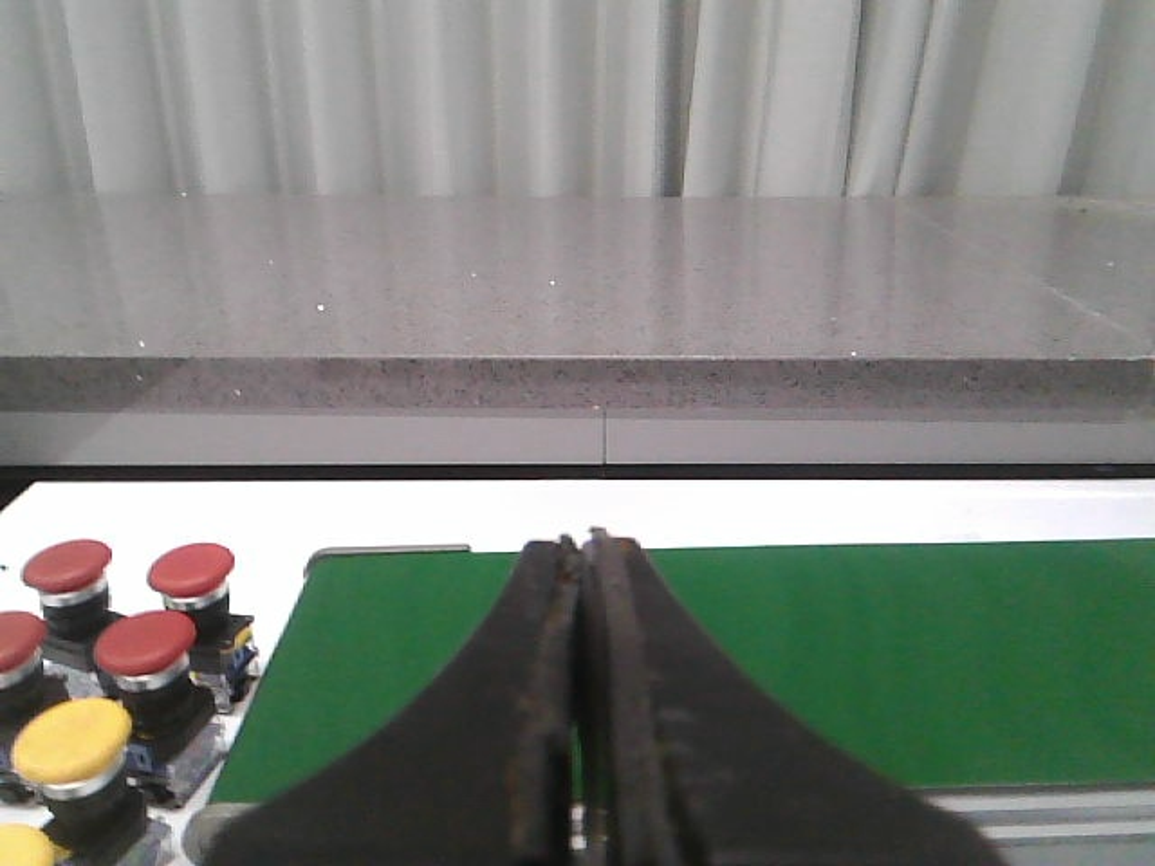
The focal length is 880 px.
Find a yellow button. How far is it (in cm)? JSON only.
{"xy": [74, 740], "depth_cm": 31.6}
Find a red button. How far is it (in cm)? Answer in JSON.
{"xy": [141, 644], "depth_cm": 36.3}
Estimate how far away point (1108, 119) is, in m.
1.229
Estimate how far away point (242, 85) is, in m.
1.071
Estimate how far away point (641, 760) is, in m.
0.071
